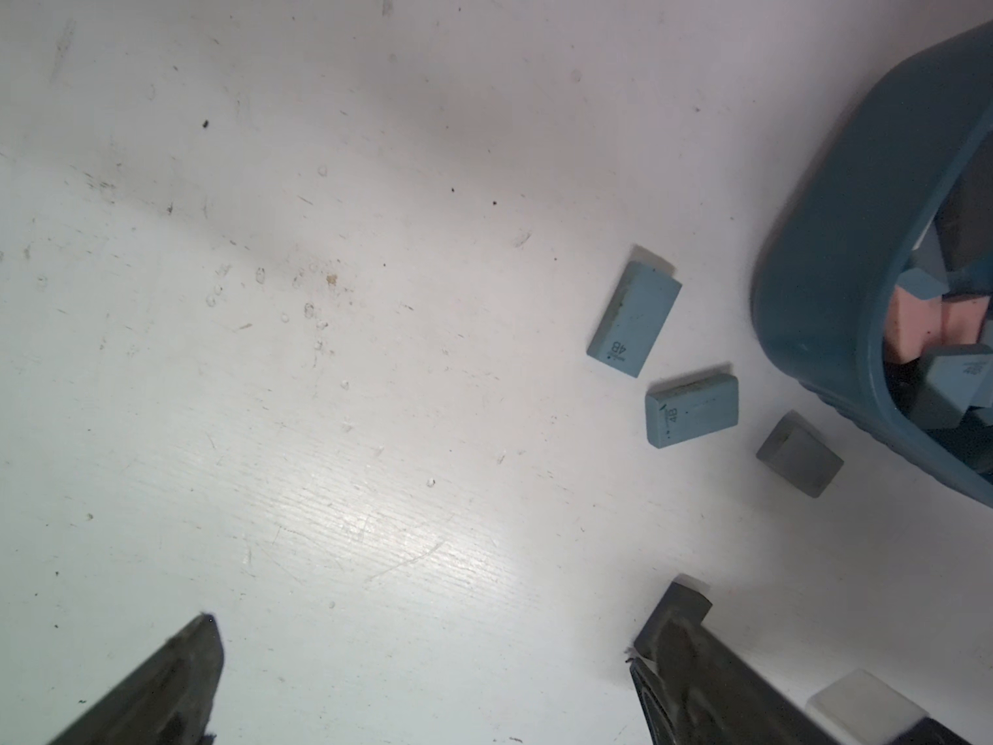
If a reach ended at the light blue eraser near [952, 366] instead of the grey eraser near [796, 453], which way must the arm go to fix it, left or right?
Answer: Left
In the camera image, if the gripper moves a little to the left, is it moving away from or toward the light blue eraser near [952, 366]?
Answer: Away from
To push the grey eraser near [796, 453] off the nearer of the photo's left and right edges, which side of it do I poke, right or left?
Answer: Left
